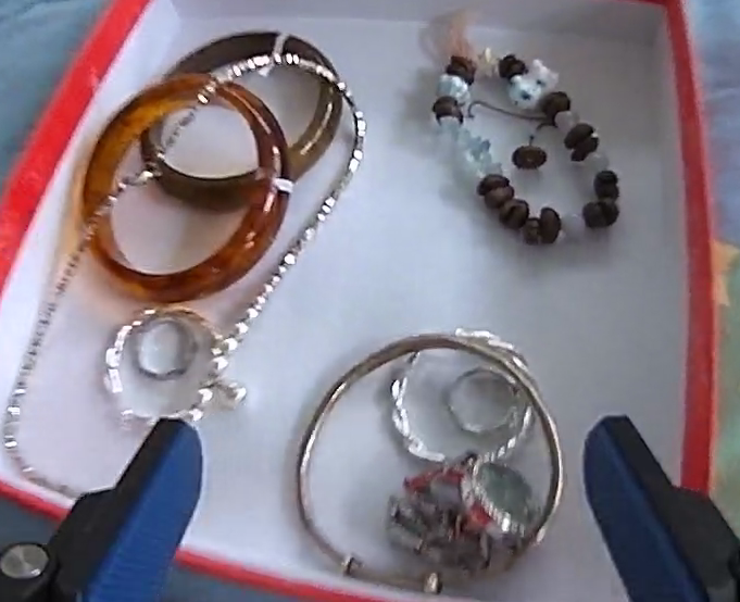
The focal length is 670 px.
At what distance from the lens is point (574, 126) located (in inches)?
7.74

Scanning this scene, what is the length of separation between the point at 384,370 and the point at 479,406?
0.03m

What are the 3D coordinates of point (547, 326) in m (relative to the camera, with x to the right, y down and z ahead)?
(0.049, 0.007, 0.182)

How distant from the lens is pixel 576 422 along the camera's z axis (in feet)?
0.55

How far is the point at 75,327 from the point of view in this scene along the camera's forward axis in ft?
0.67

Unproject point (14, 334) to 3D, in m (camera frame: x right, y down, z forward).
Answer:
(-0.115, 0.012, 0.194)

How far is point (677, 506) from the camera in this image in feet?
0.28

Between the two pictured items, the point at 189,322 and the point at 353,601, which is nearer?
the point at 353,601

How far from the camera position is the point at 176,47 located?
0.830 ft

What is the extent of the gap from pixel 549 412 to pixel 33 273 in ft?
0.54

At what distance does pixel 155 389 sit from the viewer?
7.56 inches

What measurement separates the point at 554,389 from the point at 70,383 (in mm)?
146

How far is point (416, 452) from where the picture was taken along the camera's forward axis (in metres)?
0.17

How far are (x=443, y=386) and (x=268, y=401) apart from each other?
0.05m

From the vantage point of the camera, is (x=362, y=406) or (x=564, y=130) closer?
(x=362, y=406)

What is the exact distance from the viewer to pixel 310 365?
0.19 metres

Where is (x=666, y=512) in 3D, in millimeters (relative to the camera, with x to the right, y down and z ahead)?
(41, 30, 83)

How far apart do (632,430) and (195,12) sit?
23.7cm

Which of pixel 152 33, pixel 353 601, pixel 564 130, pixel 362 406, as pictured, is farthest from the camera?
pixel 152 33

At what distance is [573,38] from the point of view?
21.8cm

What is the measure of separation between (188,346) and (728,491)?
0.516ft

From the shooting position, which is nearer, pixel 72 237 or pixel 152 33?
pixel 72 237

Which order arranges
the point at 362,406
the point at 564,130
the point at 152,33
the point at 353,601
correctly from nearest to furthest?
the point at 353,601
the point at 362,406
the point at 564,130
the point at 152,33
